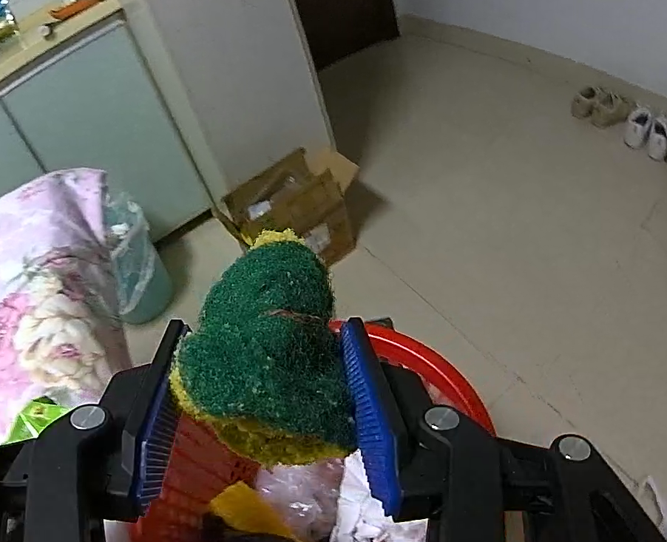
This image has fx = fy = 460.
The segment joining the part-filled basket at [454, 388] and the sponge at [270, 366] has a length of 17 cm.
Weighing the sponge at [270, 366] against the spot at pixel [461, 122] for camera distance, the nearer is the sponge at [270, 366].
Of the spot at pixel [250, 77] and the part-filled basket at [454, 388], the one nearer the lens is the part-filled basket at [454, 388].
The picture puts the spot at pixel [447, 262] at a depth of 114 cm.
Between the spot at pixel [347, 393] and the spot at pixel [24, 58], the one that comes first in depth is the spot at pixel [347, 393].
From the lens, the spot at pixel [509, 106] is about 152 cm away.
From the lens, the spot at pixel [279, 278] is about 11 cm away.
